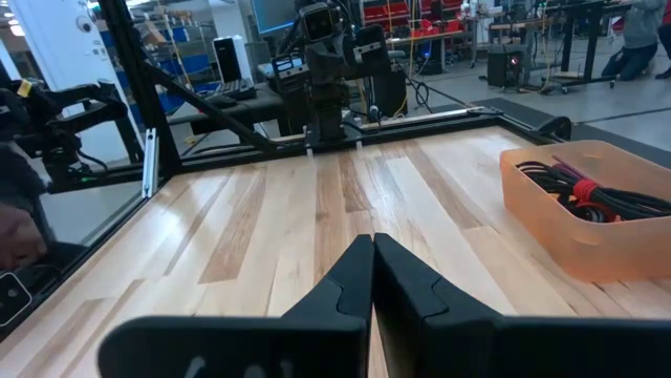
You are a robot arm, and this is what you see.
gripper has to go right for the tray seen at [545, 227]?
yes
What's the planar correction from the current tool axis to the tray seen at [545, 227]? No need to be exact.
The gripper should go 20 cm to the right and 10 cm down.
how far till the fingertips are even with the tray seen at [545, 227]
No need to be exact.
Looks like 21 cm.
